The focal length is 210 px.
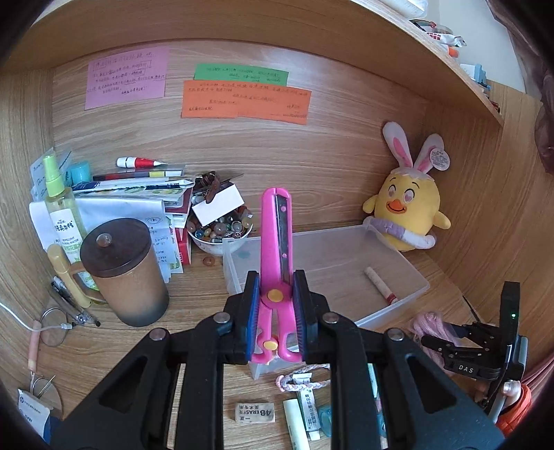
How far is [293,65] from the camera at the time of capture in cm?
27.4

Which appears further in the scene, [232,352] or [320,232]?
[320,232]

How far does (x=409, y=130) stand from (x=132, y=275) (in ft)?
1.91

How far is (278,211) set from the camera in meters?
0.13

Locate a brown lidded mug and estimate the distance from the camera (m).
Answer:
(124, 270), 0.160 m

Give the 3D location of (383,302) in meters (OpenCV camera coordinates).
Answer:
(0.175, 0.130, 0.304)

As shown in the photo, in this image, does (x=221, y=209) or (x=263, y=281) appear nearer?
(x=263, y=281)

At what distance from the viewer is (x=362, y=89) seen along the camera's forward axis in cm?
32.6

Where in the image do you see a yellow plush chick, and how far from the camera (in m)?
[408, 204], 0.360 m

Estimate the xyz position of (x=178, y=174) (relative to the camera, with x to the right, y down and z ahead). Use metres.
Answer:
(-0.141, -0.071, 0.276)

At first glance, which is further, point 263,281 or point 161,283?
point 161,283

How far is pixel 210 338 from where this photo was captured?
0.216 ft

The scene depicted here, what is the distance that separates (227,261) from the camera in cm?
24.1

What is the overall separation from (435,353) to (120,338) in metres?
0.41

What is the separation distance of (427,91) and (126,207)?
1.845 feet

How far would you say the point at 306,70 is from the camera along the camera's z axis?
284 millimetres

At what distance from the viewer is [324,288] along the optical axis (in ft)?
1.05

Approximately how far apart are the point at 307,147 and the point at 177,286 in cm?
32.3

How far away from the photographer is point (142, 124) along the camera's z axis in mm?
259
